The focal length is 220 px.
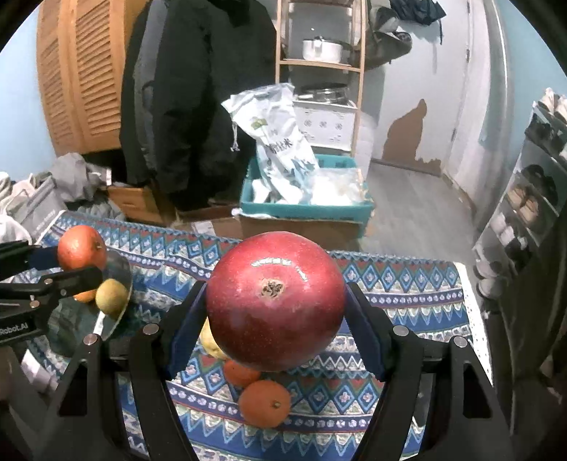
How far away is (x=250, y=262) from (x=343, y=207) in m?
0.496

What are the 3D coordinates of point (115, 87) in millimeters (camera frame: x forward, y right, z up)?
(517, -608, 523)

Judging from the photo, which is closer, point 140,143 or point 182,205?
point 140,143

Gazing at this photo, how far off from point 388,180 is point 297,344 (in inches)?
62.05

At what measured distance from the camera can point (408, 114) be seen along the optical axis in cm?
127.9

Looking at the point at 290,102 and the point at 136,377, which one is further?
the point at 290,102

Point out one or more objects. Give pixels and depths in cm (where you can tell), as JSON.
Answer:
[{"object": "yellow fruit", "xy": [211, 343]}, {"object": "orange", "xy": [82, 251]}, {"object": "glass plate", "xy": [122, 280]}, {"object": "large red apple", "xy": [276, 302], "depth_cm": 8.7}, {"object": "yellow-green fruit", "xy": [111, 296], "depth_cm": 27.4}]

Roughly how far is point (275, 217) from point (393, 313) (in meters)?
0.367

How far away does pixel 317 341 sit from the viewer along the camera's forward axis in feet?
0.298

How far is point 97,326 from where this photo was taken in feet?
0.892

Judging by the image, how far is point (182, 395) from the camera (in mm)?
222

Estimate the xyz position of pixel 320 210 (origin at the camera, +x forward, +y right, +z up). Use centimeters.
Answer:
(56.4, 9.3, 5.0)

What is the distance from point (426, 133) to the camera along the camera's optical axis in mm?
1338

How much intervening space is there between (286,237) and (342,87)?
0.863 meters

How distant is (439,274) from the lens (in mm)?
354

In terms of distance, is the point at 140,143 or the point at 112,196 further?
the point at 112,196

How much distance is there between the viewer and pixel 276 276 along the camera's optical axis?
0.299 ft

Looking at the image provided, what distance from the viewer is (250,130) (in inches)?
20.79
